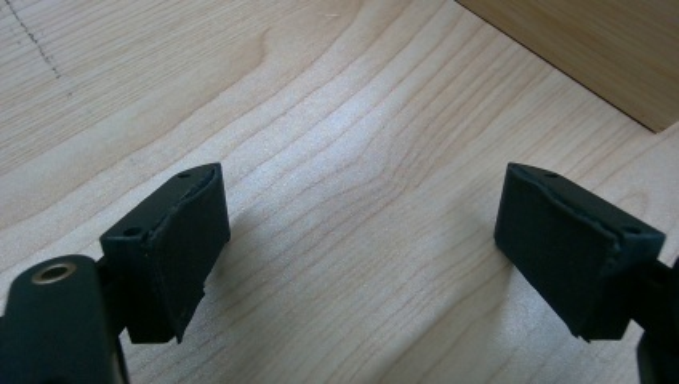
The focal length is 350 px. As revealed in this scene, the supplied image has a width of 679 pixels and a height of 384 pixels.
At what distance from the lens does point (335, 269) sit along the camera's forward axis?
0.317 ft

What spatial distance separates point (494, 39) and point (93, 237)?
15.3cm

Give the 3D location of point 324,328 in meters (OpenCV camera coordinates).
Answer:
(-0.004, 0.036, 0.090)

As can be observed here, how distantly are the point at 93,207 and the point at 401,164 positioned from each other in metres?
0.095

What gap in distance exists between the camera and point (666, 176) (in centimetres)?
11.0

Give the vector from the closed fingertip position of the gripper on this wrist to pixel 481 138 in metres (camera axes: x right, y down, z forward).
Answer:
(0.037, -0.020, 0.003)

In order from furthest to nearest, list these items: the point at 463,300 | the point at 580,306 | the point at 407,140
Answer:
the point at 407,140 > the point at 463,300 > the point at 580,306

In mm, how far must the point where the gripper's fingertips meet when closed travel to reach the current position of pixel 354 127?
25

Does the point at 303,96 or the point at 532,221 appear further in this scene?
the point at 303,96

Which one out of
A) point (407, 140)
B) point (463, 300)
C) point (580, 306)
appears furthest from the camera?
point (407, 140)

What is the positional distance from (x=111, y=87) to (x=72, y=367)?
11.0 cm

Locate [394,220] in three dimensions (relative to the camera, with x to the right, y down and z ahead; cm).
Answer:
(1.6, 0.8, 10.3)

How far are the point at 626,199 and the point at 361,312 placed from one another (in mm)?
90

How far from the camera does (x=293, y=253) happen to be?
0.323 feet

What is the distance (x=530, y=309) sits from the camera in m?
0.093

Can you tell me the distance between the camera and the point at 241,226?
102 mm

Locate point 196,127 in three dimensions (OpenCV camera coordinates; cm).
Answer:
(-4.8, -2.2, 11.6)

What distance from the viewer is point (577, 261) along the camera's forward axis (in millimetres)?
64

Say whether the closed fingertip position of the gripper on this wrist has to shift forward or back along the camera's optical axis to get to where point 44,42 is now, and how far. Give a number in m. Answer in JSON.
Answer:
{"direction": "forward", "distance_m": 0.020}

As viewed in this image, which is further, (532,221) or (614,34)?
(614,34)

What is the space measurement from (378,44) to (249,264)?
9.4 centimetres

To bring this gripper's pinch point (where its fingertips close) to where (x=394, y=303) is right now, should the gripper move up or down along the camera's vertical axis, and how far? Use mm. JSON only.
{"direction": "down", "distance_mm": 28}

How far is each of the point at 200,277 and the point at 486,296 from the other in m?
0.073

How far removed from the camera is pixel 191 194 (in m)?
0.075

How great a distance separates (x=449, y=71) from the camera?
4.99 inches

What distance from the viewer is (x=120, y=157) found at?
111 millimetres
